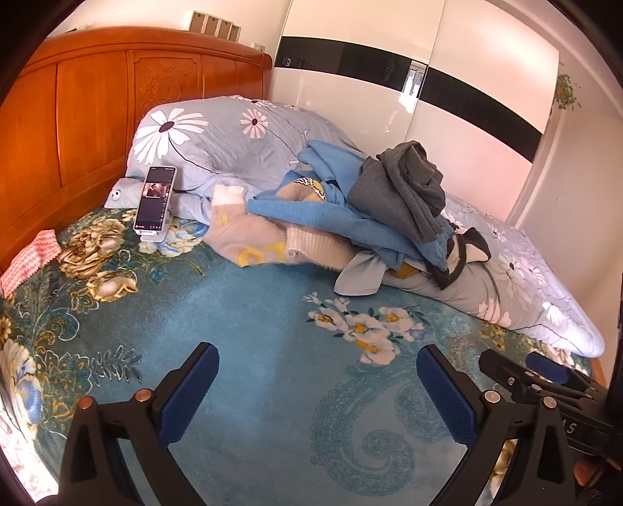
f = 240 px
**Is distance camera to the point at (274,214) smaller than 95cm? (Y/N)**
Y

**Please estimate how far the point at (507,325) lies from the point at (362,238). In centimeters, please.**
45.2cm

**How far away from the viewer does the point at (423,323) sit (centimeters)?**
44.9cm

